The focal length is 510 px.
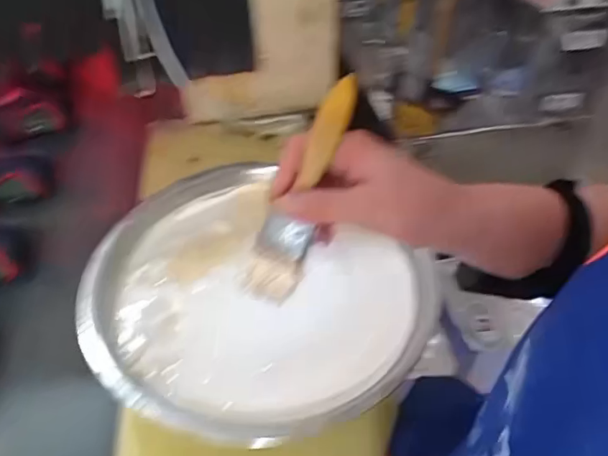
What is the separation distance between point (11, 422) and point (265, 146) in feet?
1.669

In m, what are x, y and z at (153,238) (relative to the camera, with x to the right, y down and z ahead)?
(-0.167, 0.011, 0.563)

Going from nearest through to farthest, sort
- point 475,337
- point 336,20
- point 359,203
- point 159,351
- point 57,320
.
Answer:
point 359,203 → point 159,351 → point 57,320 → point 336,20 → point 475,337

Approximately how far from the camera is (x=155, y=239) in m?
0.564

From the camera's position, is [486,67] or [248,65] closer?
[248,65]

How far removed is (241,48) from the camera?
0.817 meters

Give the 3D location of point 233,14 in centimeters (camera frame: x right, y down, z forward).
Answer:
(-10.8, -32.5, 74.7)

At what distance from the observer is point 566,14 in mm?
800

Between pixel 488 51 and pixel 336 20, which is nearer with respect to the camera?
pixel 336 20

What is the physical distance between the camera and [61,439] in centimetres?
53.4

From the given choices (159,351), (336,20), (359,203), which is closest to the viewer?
(359,203)

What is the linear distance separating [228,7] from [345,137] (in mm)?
499

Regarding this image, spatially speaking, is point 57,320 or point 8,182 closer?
point 57,320

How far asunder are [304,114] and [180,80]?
0.218m

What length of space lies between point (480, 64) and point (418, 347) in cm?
83.6

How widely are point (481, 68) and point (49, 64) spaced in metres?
0.937

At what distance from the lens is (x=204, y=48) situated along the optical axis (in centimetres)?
81.0

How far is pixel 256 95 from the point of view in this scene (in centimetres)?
85.5

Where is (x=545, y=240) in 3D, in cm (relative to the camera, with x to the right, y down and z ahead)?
(16.7, 0.8, 35.3)

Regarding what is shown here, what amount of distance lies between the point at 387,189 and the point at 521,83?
0.860 metres

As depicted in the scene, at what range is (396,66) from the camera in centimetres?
115.5

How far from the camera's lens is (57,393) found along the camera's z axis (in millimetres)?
564

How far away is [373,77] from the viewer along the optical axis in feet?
3.686
